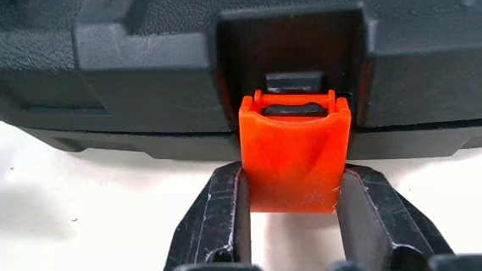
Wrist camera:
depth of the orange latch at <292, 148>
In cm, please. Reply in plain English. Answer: 8.9 cm or so.
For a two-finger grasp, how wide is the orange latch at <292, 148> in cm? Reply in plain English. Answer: Best guess: 2.8 cm.
